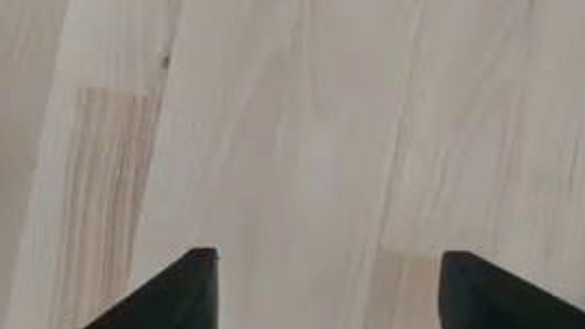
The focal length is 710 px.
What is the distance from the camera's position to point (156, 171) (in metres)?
0.282

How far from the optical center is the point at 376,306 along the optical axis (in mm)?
274

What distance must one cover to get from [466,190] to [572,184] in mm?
40

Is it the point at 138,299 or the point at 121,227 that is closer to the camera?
the point at 138,299

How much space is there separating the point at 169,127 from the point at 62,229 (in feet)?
0.197

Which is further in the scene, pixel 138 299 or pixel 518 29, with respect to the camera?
pixel 518 29

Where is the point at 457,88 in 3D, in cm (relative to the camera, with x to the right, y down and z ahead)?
(6.4, -3.0, 27.7)

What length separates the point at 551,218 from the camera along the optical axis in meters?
0.272

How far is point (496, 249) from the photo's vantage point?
0.895 feet

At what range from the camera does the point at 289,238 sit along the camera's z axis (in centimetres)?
27.7

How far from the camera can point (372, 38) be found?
28.1cm

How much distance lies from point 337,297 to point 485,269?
18.1 centimetres

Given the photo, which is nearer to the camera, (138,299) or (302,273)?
(138,299)

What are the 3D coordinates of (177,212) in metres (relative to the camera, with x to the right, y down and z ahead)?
(-0.046, 0.019, 0.281)

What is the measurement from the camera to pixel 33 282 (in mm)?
283

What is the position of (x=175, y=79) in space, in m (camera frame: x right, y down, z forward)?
(-0.047, -0.034, 0.284)

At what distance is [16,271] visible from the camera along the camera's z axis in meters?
0.283

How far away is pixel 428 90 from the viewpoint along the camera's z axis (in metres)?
0.278

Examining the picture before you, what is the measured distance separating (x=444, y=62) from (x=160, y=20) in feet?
0.376

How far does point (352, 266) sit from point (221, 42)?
0.338ft

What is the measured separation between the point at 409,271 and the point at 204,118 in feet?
0.329
